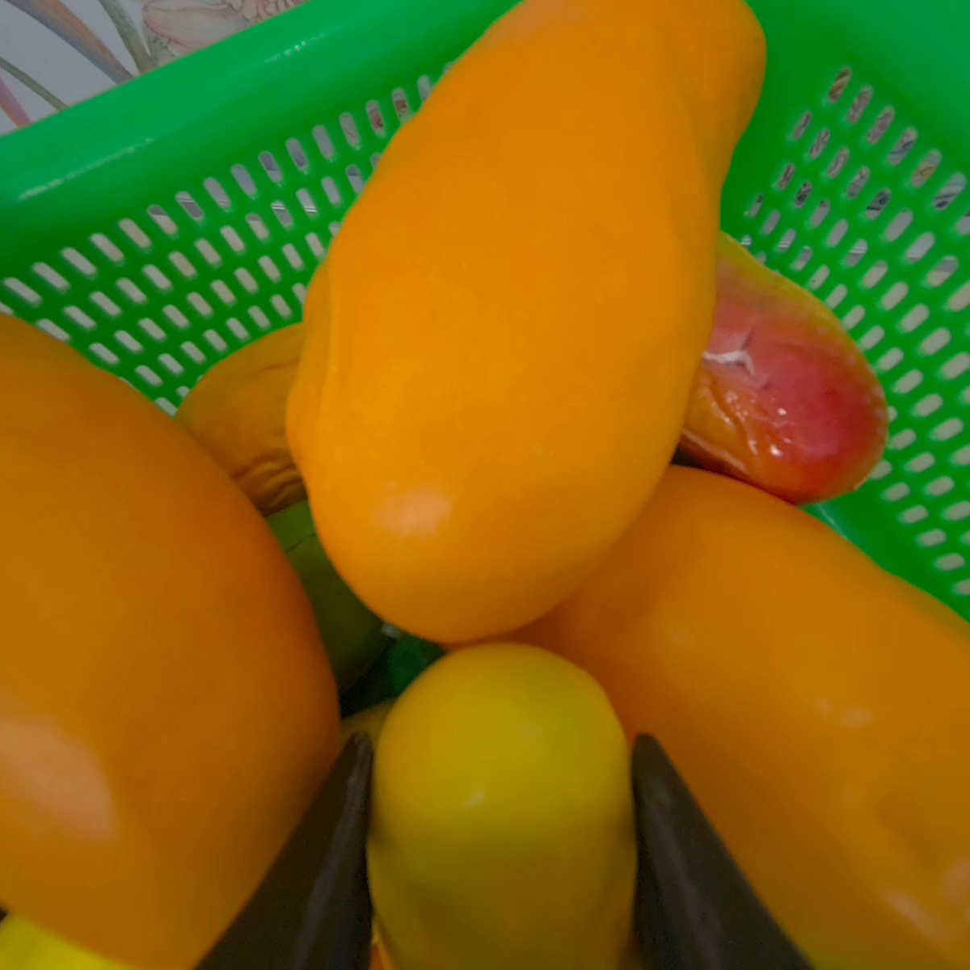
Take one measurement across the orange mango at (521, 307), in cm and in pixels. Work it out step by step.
Actual span ≈ 6.4 cm
Edges: (323, 268), (706, 344)
Span in the image = √((706 − 323)² + (344 − 268)²) = 390 px
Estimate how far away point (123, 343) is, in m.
0.153
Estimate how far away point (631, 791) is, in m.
0.077
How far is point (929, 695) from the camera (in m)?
0.093
